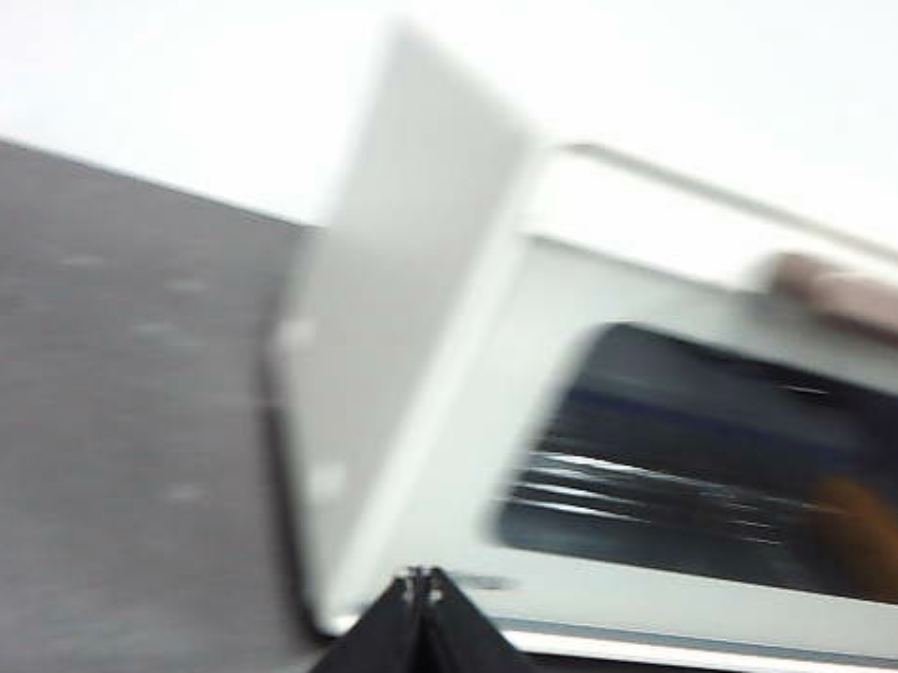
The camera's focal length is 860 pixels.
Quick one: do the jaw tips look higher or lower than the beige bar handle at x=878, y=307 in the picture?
lower
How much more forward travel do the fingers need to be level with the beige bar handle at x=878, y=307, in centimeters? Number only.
13.9
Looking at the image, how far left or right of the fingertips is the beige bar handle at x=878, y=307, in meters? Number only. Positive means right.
0.129
